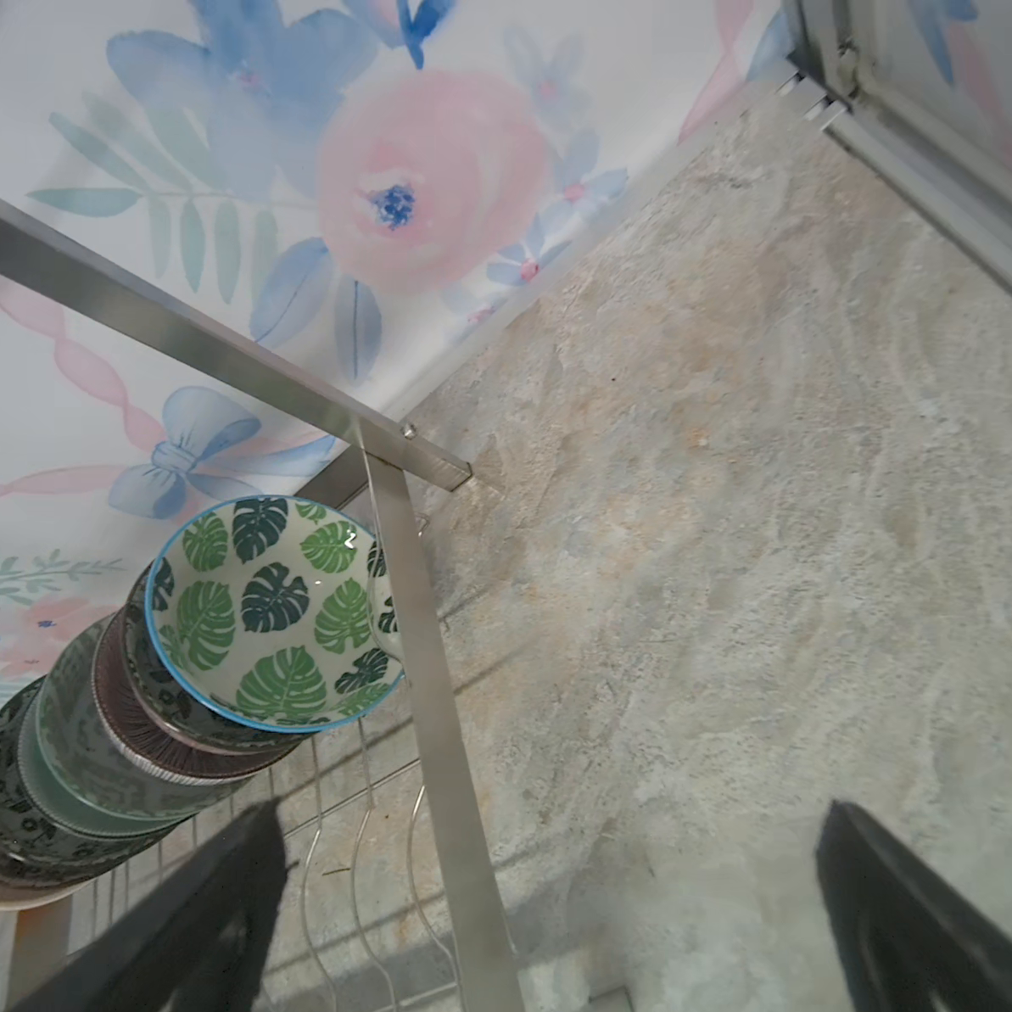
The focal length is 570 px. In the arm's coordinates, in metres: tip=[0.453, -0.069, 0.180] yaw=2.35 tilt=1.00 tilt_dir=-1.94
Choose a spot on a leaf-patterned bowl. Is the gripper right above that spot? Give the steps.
Leaf-patterned bowl: pixel (271, 634)
Spot straight below the gripper: (774, 793)
Error right in the image ≈ -0.235 m
Error up in the image ≈ 0.075 m
Image right, in the arm's axes = (cos(yaw), sin(yaw)) = (cos(2.35), sin(2.35)) = (-0.703, 0.711)
Image up, in the arm's axes = (-sin(yaw), cos(yaw)) = (-0.711, -0.703)
Move = error right × image right + error up × image up = -0.235 × (-0.703, 0.711) + 0.075 × (-0.711, -0.703) = (0.112, -0.220) m
Goal = tip + move = (0.453, -0.069) + (0.112, -0.220) = (0.565, -0.289) m
Length of the move = √(0.112² + (-0.220)²) = 0.247 m
Lined up (within 0.02 m)? 0.247 ≥ 0.02, so no
